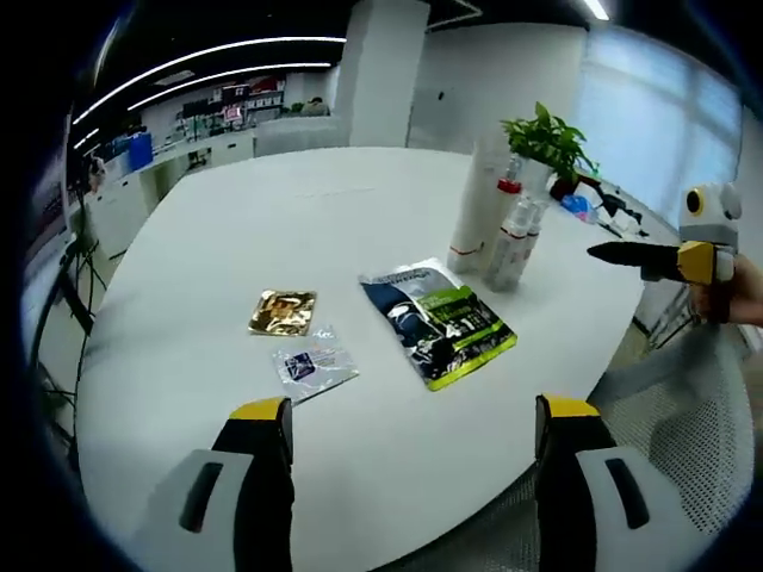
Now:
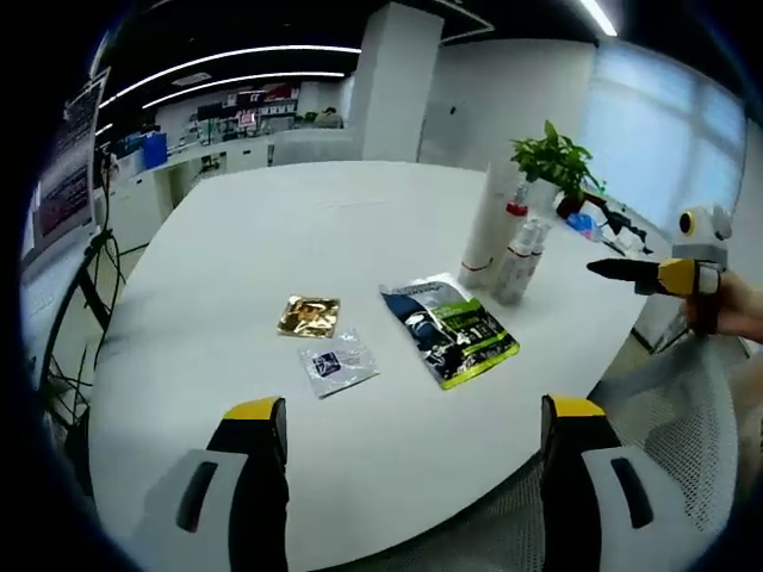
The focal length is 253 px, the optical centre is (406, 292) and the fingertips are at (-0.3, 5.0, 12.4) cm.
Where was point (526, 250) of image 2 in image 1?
[521, 231]
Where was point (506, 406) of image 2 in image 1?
[501, 405]
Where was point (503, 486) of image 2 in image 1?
[510, 489]
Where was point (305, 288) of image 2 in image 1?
[281, 282]
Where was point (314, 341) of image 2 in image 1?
[287, 340]
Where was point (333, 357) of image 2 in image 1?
[307, 358]
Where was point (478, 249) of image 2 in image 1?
[468, 232]
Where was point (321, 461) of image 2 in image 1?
[307, 468]
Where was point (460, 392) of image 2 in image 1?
[451, 392]
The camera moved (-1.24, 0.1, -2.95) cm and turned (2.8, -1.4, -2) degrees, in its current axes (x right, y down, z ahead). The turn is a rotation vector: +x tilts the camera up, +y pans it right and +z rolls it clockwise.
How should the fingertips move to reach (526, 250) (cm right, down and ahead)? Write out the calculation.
Match in image 1: (521, 231)
Lens distortion: small
Without the rotation = (521, 231) rotated by (-2.8, 1.4, 2) degrees = (529, 247)
Parallax in x = 529 - 526 = 3 px, too small to triangulate
Depth by eye ≈ 29.2 cm
Right of the camera ≈ 15.3 cm
Down from the camera ≈ -5.3 cm
Offset = (right, down, depth) - fingertips = (15.3, -5.3, 29.2) - (-0.3, 5.0, 12.4) = (15.6, -10.3, 16.8) cm
Between the fingers? no
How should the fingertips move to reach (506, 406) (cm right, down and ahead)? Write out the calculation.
Match in image 1: (501, 405)
Lens distortion: noticeable, but triangulation still works here
Without the rotation = (501, 405) rotated by (-2.8, 1.4, 2) degrees = (506, 425)
Parallax in y = 425 - 406 = 19 px
Pixels from centre = 425 - 292 = 133 px
Depth = (focal length × move down - pixels from centre × move ahead) / parallax = (253 × 0.1 - 133 × (-2.95)) / 19 = (25.3 - (-392.35)) / 19 = 417.65 / 19 = 22.0 cm
Right of the camera ≈ 10.0 cm
Down from the camera ≈ 11.5 cm
Offset = (right, down, depth) - fingertips = (10.0, 11.5, 22.0) - (-0.3, 5.0, 12.4) = (10.3, 6.5, 9.6) cm
Between the fingers? no
